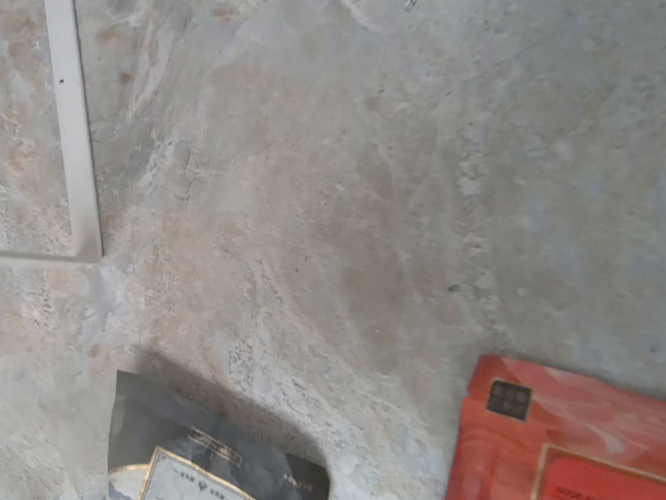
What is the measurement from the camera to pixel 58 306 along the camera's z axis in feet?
0.593

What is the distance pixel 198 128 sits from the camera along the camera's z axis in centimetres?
17.4

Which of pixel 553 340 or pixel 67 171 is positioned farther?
pixel 67 171

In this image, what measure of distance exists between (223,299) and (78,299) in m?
0.060

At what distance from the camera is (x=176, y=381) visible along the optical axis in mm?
172

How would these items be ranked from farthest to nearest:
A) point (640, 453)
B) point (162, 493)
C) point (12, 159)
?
1. point (12, 159)
2. point (162, 493)
3. point (640, 453)

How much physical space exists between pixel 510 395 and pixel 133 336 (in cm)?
12.0

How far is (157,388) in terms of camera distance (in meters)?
0.167

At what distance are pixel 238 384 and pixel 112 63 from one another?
0.383 feet

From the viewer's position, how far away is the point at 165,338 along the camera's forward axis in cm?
17.3

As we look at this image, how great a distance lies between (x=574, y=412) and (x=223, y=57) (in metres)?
0.141

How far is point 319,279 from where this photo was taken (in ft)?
0.541

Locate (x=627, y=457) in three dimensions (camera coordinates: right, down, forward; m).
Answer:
(0.070, 0.049, 0.146)

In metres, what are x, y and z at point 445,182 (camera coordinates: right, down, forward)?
(0.029, -0.017, 0.160)

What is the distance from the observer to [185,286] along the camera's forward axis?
0.566 ft

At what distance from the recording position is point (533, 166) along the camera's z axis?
157 mm

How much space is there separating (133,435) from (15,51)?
0.147 m

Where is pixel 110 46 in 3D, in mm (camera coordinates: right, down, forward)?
(-82, -69, 181)

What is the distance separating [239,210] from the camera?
0.558 feet

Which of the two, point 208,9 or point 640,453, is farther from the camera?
point 208,9

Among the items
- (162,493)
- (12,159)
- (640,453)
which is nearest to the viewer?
(640,453)

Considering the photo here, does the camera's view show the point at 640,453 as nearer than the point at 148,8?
Yes

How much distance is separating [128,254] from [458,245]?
4.28 inches
